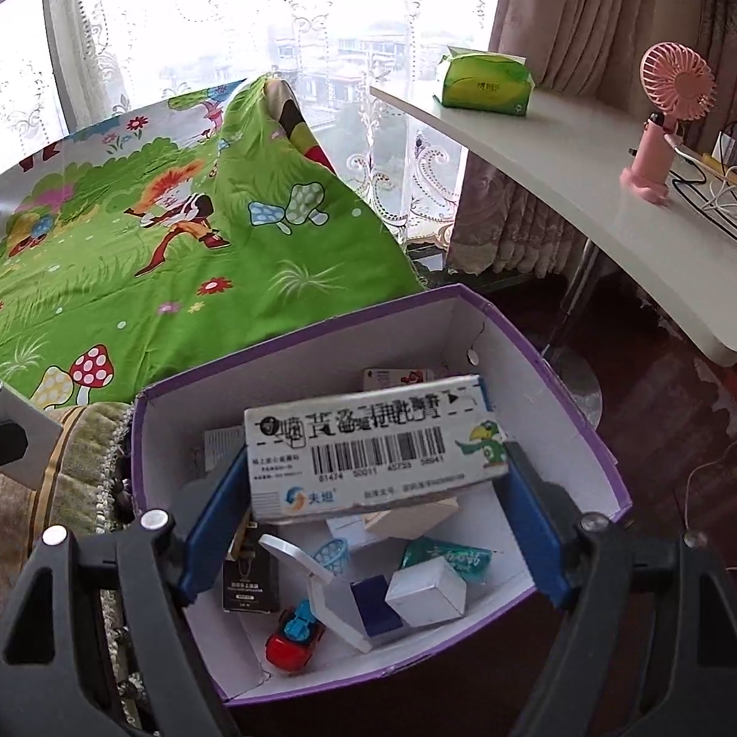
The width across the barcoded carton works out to 3.3 cm.
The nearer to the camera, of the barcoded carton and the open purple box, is the barcoded carton.
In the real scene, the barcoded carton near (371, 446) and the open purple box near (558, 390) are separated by 21.7 cm, point to point.
